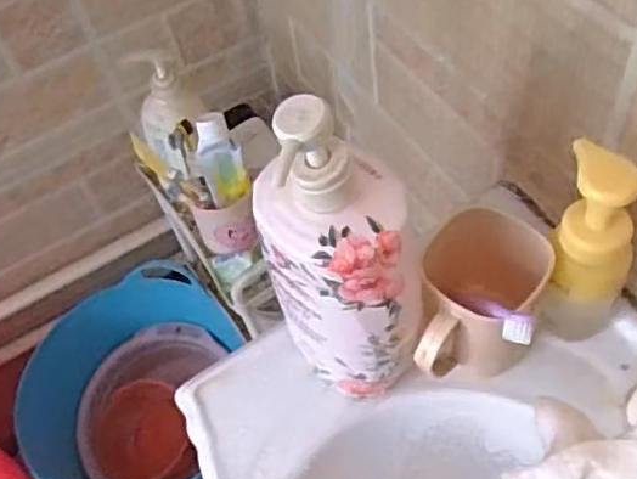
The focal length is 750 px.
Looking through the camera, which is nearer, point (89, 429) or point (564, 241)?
point (564, 241)

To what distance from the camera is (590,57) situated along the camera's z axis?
0.494m

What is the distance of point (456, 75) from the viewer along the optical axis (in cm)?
66.2

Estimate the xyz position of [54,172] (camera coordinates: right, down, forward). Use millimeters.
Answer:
(-378, -97, 1079)

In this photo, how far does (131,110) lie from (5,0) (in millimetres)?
236

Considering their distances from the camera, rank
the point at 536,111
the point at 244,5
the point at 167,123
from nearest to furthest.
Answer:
the point at 536,111, the point at 167,123, the point at 244,5

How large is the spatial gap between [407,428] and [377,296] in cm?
20.5

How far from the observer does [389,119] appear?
0.837m

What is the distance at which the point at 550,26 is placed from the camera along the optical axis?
0.515 meters

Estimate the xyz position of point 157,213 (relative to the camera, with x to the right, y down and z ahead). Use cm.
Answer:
(-25.8, -4.2, 120.3)

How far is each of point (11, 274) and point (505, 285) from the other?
33.41 inches

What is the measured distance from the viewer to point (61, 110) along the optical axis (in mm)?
1007

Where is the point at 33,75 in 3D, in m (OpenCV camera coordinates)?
(-0.359, -0.206, 0.951)

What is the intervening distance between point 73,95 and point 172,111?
0.586ft

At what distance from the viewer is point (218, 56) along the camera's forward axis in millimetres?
1074

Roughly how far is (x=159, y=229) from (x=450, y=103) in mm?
658

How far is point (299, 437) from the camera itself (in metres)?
0.575

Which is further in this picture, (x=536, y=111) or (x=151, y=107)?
(x=151, y=107)

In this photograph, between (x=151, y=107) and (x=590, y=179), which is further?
(x=151, y=107)

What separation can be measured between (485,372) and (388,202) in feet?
0.641

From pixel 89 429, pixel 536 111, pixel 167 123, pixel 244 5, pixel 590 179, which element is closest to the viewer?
pixel 590 179

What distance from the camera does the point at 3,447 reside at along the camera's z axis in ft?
4.005

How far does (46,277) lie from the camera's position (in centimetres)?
119.2
